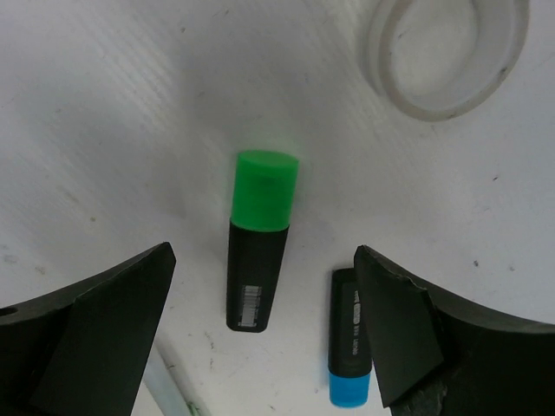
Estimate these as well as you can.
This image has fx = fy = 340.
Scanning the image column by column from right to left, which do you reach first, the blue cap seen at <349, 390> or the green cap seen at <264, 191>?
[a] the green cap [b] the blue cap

b

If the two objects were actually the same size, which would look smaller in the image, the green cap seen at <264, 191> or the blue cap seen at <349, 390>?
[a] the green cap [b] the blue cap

b

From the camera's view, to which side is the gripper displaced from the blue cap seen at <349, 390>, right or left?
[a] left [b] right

a

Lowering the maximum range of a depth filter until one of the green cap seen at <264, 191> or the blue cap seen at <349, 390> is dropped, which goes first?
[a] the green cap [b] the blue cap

b

